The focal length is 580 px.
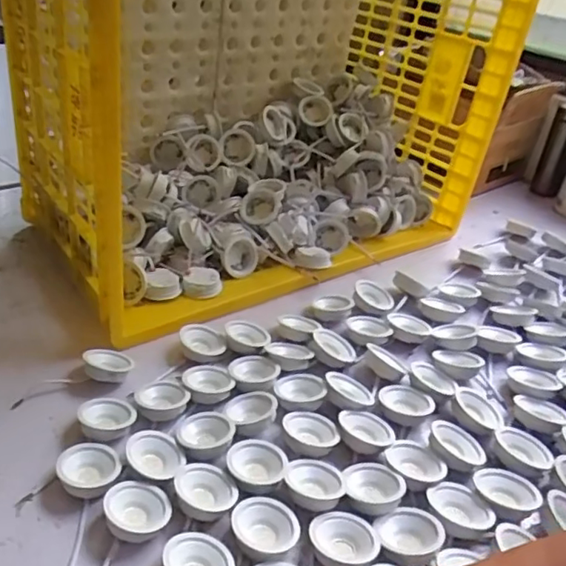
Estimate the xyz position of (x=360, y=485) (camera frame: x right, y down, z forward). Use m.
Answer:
(0.091, 0.246, 0.726)

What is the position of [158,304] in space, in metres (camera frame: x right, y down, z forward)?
(-0.205, 0.035, 0.925)

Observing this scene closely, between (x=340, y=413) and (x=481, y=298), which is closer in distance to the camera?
(x=340, y=413)

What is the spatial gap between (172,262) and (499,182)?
3.366 ft

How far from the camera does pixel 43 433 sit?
71.2 cm

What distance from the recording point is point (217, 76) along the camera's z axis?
117.8 cm

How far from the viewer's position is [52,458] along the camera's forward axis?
2.225 feet

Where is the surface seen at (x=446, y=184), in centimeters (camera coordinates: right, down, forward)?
(35.1, -21.6, 131.2)

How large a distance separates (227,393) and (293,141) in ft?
2.22

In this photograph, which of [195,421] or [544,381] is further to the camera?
[544,381]

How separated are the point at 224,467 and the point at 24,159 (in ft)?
2.25

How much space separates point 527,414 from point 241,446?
1.392 feet

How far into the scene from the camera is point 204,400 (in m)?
0.78

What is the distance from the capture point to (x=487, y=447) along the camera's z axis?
0.80 meters

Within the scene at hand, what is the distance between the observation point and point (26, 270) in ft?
3.26

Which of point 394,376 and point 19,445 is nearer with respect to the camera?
point 19,445

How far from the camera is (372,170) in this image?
1.26m

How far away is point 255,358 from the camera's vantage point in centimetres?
87.0

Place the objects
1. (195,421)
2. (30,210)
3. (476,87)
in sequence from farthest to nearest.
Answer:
(476,87)
(30,210)
(195,421)

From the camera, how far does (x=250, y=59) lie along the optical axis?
1.21 meters

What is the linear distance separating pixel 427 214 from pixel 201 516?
924 mm

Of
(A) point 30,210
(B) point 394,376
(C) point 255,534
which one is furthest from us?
(A) point 30,210

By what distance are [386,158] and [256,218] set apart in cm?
38.6
